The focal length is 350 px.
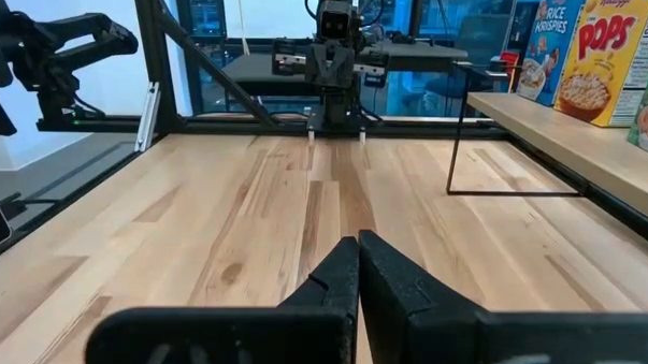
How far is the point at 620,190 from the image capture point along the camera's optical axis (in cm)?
20.6

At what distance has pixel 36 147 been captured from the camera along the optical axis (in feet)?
8.203

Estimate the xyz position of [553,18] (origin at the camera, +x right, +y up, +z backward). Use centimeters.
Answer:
(24.8, 17.7, -37.0)

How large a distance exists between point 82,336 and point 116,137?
60.1 centimetres

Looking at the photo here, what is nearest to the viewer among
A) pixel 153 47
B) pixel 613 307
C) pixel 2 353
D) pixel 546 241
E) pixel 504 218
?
pixel 2 353

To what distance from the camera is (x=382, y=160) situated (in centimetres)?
62.7

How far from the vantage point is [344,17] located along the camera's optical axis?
52.5 cm

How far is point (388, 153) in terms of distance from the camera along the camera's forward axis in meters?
0.662

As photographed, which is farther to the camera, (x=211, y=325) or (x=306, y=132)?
(x=306, y=132)

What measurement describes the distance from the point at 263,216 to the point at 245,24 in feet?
10.339

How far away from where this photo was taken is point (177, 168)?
22.95 inches

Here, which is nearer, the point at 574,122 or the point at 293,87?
the point at 574,122

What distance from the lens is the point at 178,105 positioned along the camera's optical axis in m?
0.752

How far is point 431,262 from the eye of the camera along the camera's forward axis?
367mm

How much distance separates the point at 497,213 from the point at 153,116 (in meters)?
0.644

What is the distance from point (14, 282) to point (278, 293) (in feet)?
0.831

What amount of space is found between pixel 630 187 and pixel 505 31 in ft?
11.450

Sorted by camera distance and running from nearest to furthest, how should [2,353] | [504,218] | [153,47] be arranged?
[2,353], [504,218], [153,47]

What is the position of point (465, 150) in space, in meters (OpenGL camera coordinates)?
(0.280, 0.061, -0.681)

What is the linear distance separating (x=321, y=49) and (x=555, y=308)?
1.430ft

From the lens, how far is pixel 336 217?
44.8 centimetres

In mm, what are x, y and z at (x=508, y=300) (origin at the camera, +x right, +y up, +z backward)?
(171, -110, -318)

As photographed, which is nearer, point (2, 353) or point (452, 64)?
point (2, 353)
